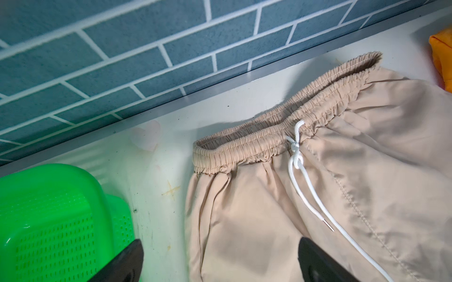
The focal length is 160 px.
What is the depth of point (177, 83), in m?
0.250
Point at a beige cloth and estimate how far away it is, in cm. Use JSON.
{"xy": [375, 147], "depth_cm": 23.2}
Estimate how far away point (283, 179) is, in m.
0.230
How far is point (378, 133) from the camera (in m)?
0.239
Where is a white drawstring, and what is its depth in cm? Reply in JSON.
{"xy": [295, 161], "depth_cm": 21.8}
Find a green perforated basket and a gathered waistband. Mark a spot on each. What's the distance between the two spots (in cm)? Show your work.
Green perforated basket: pixel (66, 228), depth ≈ 24.1 cm
Gathered waistband: pixel (248, 143), depth ≈ 23.5 cm
Offset across the image ≈ 30.1 cm
Depth offset = 24.1 - 23.5 = 0.6 cm
Straight-line distance = √(offset across the image² + depth offset²) = √(30.1² + 0.6²) = 30.1 cm
